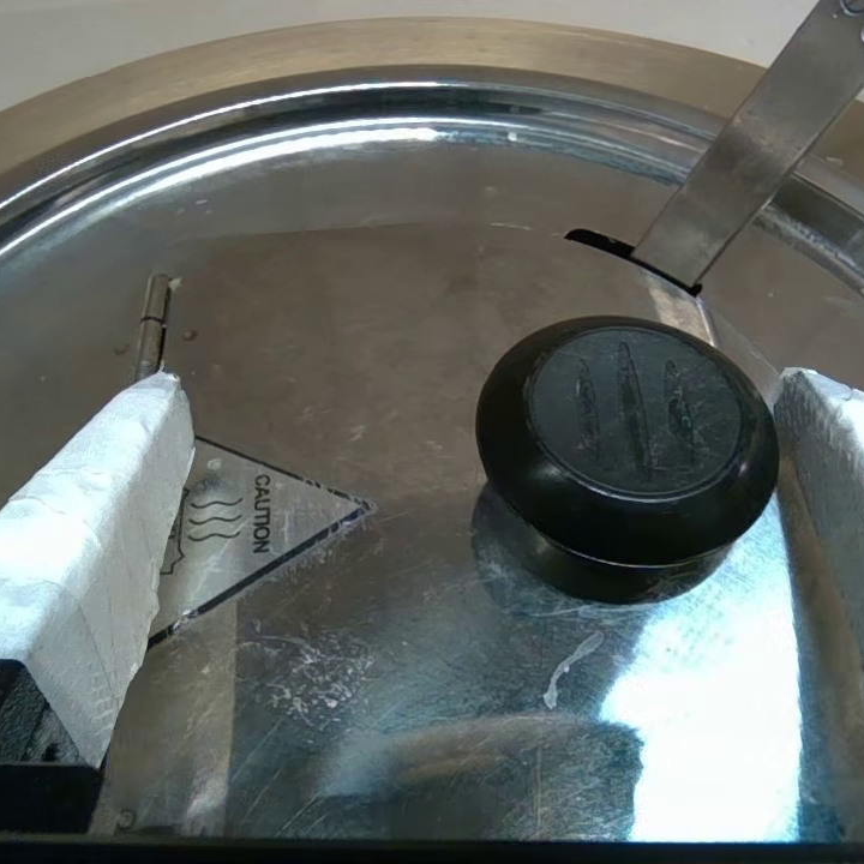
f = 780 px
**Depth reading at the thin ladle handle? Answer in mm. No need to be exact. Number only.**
140

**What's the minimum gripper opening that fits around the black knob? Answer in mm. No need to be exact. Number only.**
40

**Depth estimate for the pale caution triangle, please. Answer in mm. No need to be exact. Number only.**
125

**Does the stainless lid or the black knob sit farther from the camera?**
stainless lid

